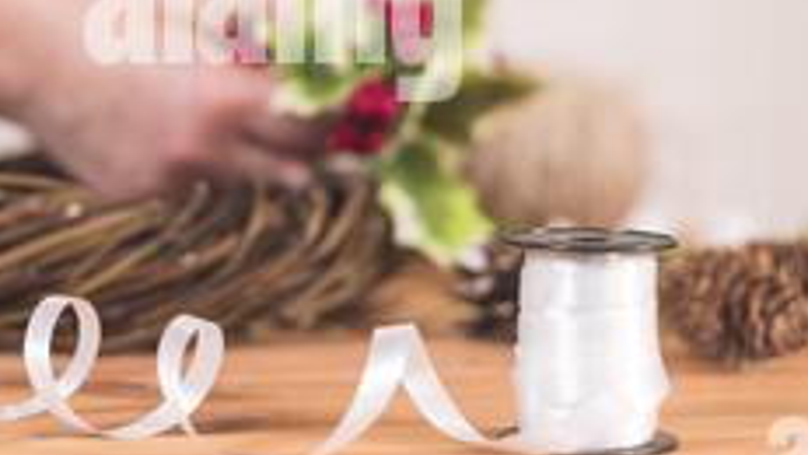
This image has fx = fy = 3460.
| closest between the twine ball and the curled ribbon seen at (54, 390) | the curled ribbon |
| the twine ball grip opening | 8 centimetres |
